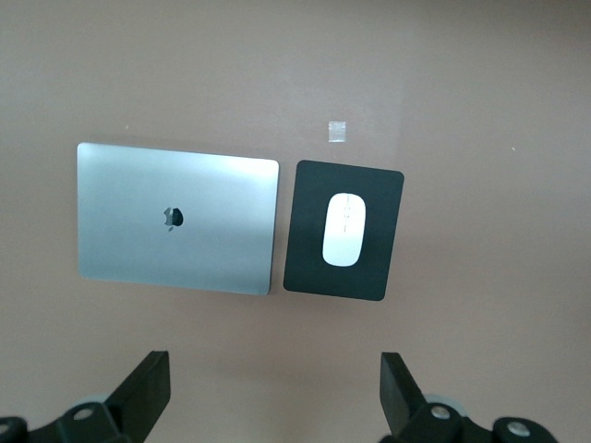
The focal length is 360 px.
Seen from the camera, point (233, 362) lies at a depth of 59.5 centimetres.
The depth of point (251, 167) is 53.0 centimetres.
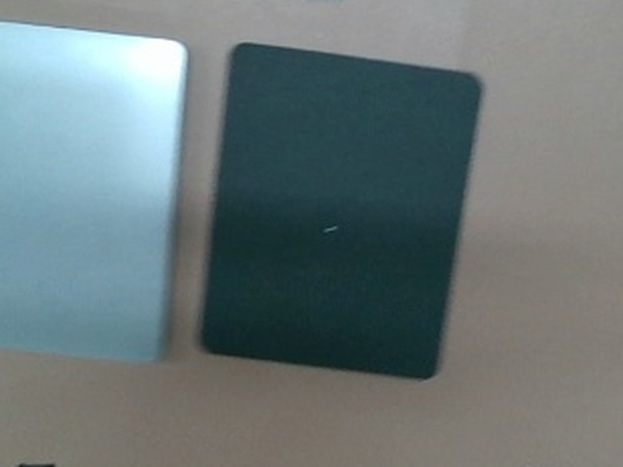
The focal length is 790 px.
Seen from the camera, point (587, 294) lies at a depth of 52.1 centimetres.
The depth of point (565, 43) is 48.7 centimetres.
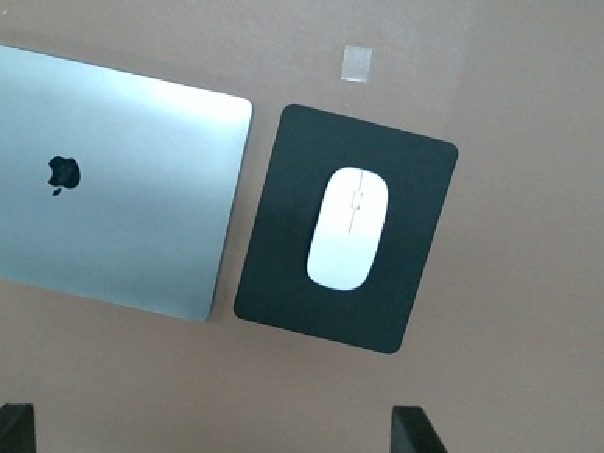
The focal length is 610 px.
Seen from the camera, point (101, 338) lies at a depth of 57.2 centimetres.
The depth of point (455, 154) is 55.3 centimetres.
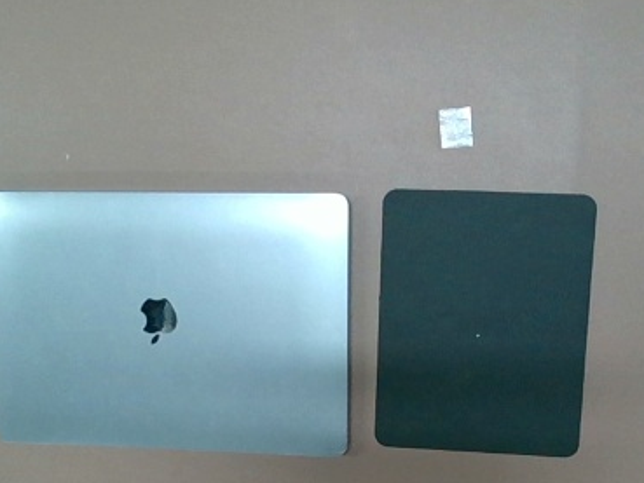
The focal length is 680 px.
Seen from the camera, point (203, 37) lies at a depth of 55.2 centimetres.
The depth of point (417, 365) is 52.9 centimetres.
